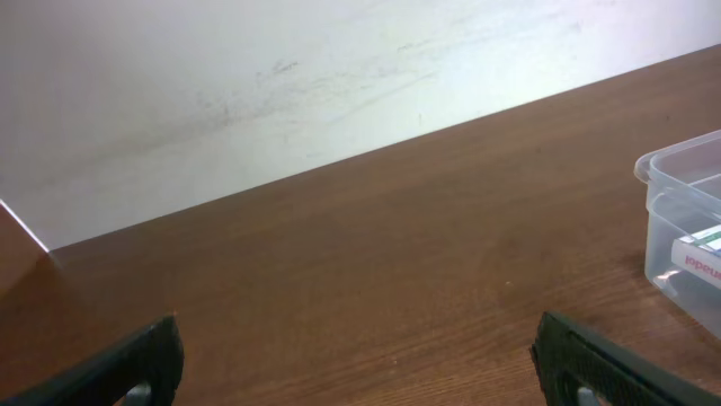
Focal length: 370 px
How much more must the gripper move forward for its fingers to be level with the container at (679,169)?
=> 15.8 centimeters
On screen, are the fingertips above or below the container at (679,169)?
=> below
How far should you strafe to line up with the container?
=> 21.4 centimeters to the right
